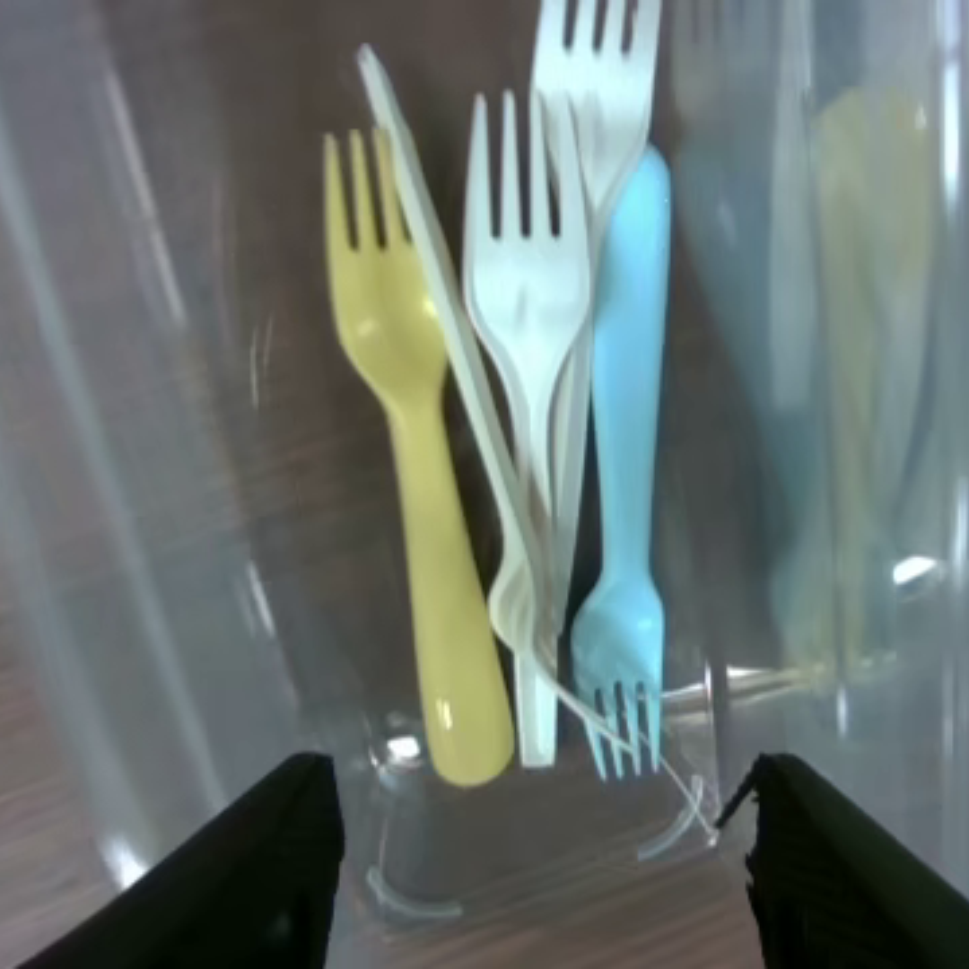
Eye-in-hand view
(1) How far would the fingers have to move in a straight line to touch the blue fork located at (x=620, y=620)?
Solution: 5.3 inches
(2) Tell me the sideways distance I'd have to cover to line up with the yellow fork located at (x=380, y=305).
Solution: Left 1.5 inches
(3) Across and up/down, how far is the white fork located at (x=526, y=265) from where the TCP is pointing?
Solution: Left 0.2 inches; up 1.2 inches
(4) which way in the cam pic up or down so the jaws face the yellow fork located at (x=380, y=305)
Solution: Up
(5) For this image, determine the depth of the white fork located at (x=526, y=265).
Solution: 7.7 inches
